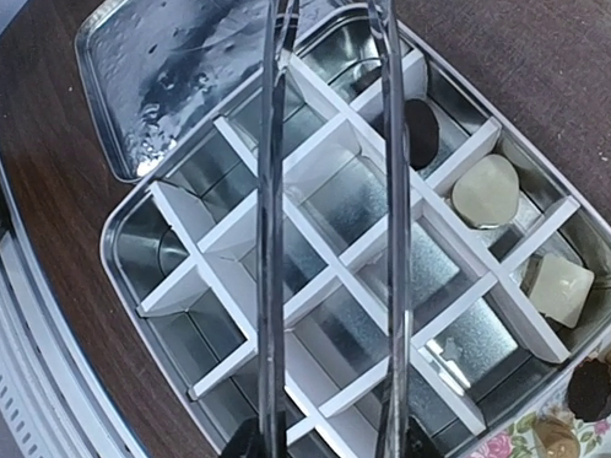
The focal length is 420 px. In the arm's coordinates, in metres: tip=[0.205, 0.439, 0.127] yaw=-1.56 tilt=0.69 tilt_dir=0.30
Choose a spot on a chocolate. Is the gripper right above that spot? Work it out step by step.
Chocolate: pixel (596, 388)
Spot straight below the gripper: (368, 390)
Error right in the picture ≈ 0.102 m
Error up in the picture ≈ -0.013 m
Picture right, in the arm's axes = (cos(yaw), sin(yaw)) = (cos(-1.56), sin(-1.56)) = (0.011, -1.000)
Picture up, in the arm's axes = (-sin(yaw), cos(yaw)) = (1.000, 0.011)
Move = error right * picture right + error up * picture up = 0.102 * (0.011, -1.000) + (-0.013) * (1.000, 0.011) = (-0.012, -0.102) m
New position = tip + move = (0.205, 0.439) + (-0.012, -0.102) = (0.193, 0.337) m
Length of the move = sqrt((-0.012)^2 + (-0.102)^2) = 0.103 m
Lined up (within 0.02 m)? 0.103 >= 0.02, so no
